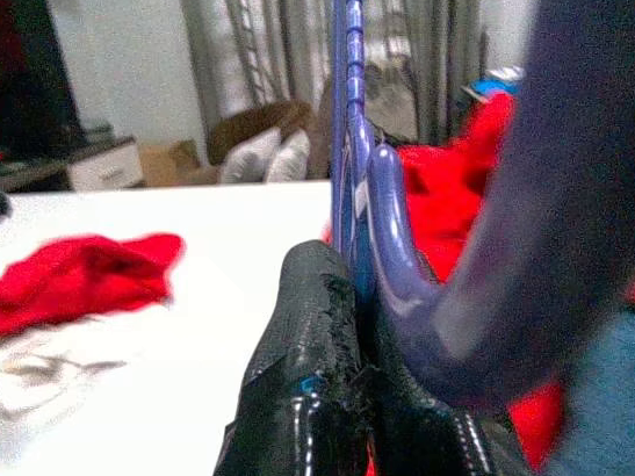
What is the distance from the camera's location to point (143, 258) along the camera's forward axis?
467 mm

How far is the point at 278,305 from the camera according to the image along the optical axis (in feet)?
0.235

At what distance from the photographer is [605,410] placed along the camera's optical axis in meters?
0.188

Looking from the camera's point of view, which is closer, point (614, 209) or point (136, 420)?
point (614, 209)

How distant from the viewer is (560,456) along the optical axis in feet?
0.593

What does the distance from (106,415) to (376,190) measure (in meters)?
0.335

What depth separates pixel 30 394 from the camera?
357 millimetres

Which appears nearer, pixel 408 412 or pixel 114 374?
pixel 408 412

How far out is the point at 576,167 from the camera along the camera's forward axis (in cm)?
3.6

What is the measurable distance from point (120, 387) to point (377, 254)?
350 millimetres

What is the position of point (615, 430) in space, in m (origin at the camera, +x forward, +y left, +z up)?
(0.182, -0.116, -0.075)

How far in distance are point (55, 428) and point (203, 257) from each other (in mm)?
261

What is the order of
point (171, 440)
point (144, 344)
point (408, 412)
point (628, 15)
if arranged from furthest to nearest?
1. point (144, 344)
2. point (171, 440)
3. point (408, 412)
4. point (628, 15)

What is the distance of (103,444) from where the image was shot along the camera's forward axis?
0.311 m

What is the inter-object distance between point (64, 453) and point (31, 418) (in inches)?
2.00

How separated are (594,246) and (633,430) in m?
0.189

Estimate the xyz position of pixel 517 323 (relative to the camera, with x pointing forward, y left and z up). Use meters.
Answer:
(0.044, -0.019, -0.008)

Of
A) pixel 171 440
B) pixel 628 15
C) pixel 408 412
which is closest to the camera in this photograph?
pixel 628 15

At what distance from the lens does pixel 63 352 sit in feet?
1.253

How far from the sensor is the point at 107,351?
39.0 centimetres

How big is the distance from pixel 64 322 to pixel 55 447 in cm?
13.2

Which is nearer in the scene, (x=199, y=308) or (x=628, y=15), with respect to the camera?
(x=628, y=15)

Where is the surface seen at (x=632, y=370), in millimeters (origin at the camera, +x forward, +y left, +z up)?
(196, -132, -56)
